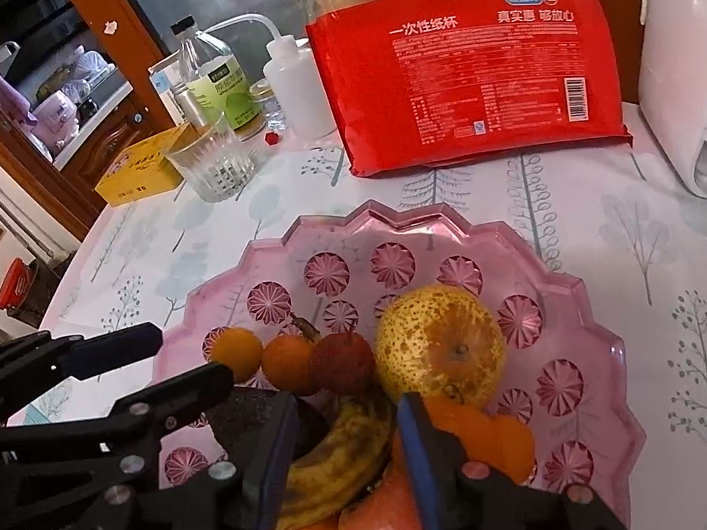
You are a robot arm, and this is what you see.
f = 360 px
**If the spotted banana at (x=339, y=462) had to go to where the yellow pear at (x=436, y=342) is, what would the move be in the camera's left/right, up/down and forward/back directions? Answer in centimetres. Count right and up and forward as positive.**
4.3, 5.4, 0.5

**Picture-wise, does getting the spotted banana to the lychee require moving it down or up?**
up

**Is the lychee more than 7cm wide? Write 1 for yes and 0 for no.**
0

